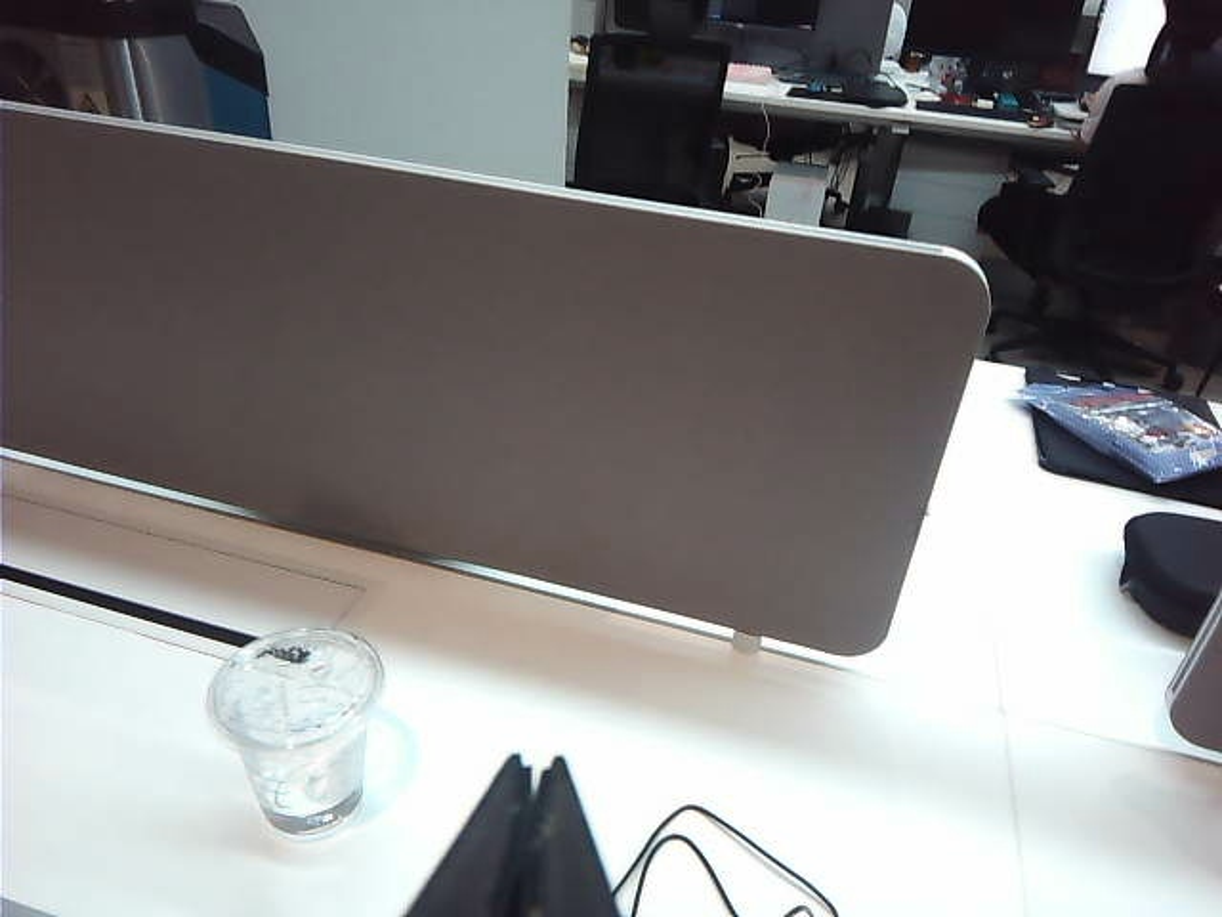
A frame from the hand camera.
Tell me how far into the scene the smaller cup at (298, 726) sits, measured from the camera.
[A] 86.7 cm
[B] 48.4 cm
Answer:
B
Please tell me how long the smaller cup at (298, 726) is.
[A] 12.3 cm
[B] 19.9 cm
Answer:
A
